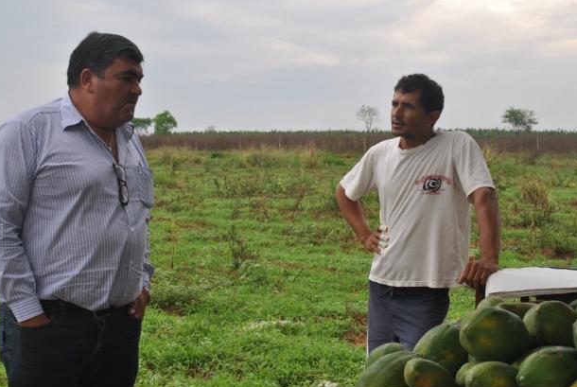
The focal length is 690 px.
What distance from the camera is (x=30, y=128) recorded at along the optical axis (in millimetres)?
2330

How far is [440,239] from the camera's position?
10.4ft

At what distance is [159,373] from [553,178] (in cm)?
1386

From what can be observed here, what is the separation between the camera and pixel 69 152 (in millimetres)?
2364

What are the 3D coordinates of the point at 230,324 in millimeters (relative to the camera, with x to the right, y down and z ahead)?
(-500, 1122, 5885)

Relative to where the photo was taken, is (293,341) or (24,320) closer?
(24,320)

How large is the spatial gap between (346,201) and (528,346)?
7.46 ft

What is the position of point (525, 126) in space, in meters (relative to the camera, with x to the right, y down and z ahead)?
(19.41, -5.50, 56.77)

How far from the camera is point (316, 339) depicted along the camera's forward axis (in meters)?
5.55

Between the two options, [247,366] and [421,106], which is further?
[247,366]

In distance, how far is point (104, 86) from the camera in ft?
7.92

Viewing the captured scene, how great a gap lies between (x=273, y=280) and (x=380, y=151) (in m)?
4.09

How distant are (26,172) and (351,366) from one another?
317 cm

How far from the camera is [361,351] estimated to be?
523 cm

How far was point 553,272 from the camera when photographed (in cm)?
281

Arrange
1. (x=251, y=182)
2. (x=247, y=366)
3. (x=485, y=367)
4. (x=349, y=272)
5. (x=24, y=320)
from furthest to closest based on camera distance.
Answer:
(x=251, y=182) → (x=349, y=272) → (x=247, y=366) → (x=24, y=320) → (x=485, y=367)

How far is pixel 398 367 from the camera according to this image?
1.54 metres

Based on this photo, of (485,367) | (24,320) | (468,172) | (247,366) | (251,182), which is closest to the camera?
(485,367)

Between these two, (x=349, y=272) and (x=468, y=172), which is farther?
(x=349, y=272)

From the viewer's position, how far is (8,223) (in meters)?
2.27

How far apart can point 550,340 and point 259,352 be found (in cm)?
383

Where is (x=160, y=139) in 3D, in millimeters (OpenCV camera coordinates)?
(-7079, -2976, 37911)

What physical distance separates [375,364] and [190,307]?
192 inches
